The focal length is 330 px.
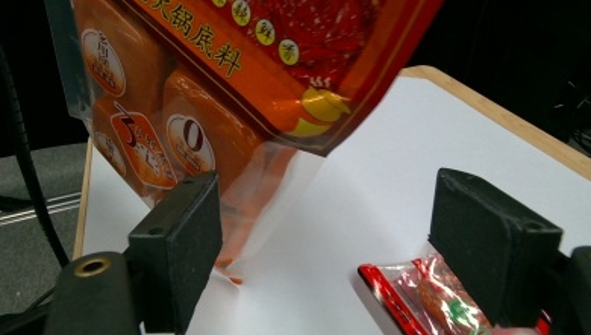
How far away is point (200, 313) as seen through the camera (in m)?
0.247

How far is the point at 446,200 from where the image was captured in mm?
94

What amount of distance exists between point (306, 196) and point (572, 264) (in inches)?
10.98

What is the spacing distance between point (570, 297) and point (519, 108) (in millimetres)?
1654

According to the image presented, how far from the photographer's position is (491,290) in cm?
7.6

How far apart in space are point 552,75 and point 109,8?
1626mm

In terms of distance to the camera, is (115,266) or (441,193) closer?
(115,266)

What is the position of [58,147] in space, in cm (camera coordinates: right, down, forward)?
(-108.9, -9.1, 151.7)

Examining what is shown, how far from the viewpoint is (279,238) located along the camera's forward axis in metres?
0.298

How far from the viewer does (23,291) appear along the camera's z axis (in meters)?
0.979

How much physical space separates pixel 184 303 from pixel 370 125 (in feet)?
1.304

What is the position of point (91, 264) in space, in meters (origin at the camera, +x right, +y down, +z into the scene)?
(-0.040, 0.019, 0.064)

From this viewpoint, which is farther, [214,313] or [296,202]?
[296,202]

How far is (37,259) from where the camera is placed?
105.8 centimetres

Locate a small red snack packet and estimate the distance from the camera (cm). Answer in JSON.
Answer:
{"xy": [434, 305], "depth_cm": 23.2}

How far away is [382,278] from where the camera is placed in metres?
0.251

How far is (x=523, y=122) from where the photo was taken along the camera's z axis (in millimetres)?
468
